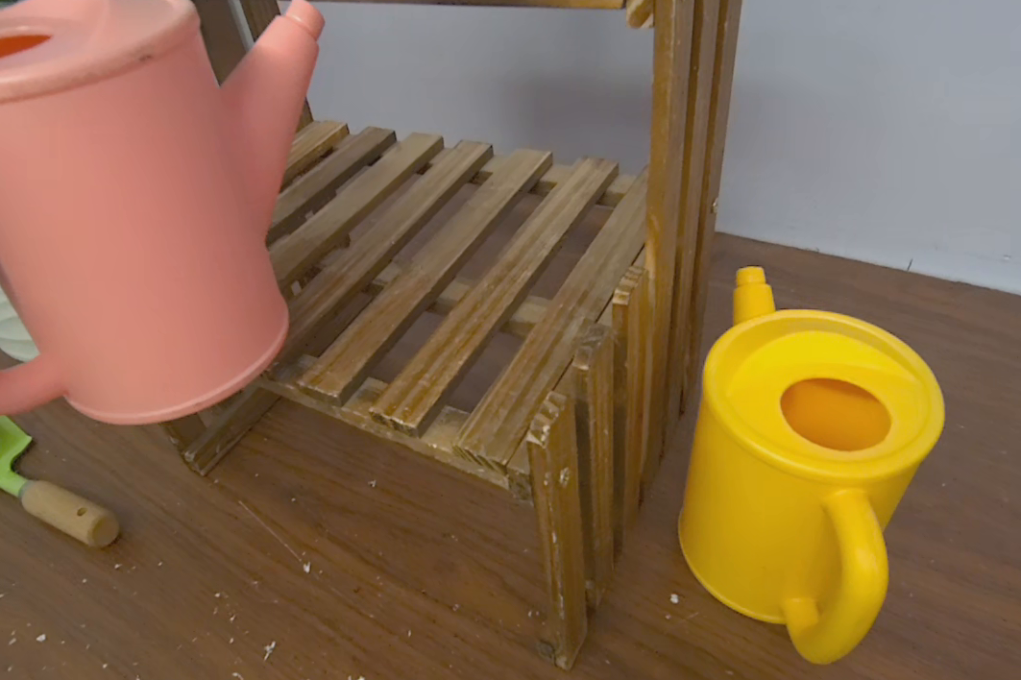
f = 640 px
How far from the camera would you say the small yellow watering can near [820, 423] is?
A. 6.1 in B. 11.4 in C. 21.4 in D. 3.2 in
B
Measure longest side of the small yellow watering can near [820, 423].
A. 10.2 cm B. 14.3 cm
B
